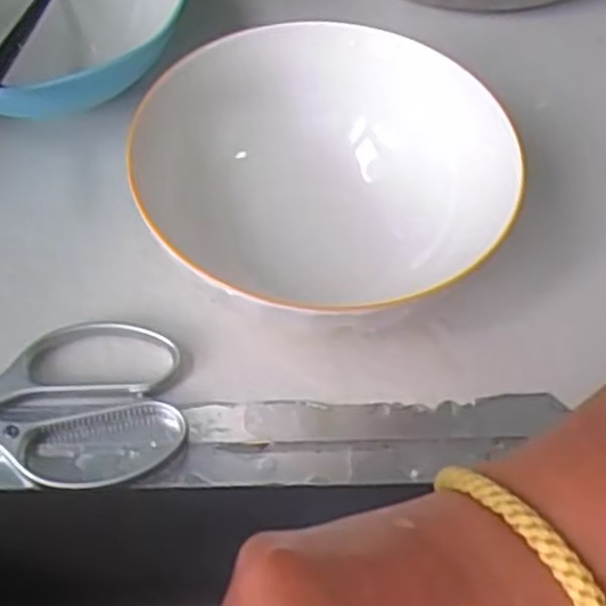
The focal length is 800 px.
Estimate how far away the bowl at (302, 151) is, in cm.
44.9
